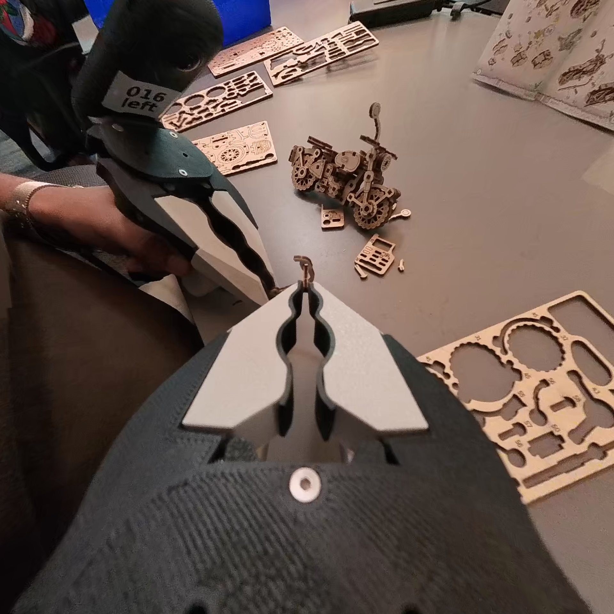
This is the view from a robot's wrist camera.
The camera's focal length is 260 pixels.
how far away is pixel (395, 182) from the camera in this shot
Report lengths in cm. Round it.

Roughly 27 cm.

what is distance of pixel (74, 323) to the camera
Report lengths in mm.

Roughly 181 mm.

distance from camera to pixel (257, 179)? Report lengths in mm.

Roughly 299 mm.

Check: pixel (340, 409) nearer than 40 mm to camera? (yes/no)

No.

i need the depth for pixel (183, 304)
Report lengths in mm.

Roughly 246 mm.

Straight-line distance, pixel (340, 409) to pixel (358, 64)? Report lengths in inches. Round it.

Roughly 20 in.

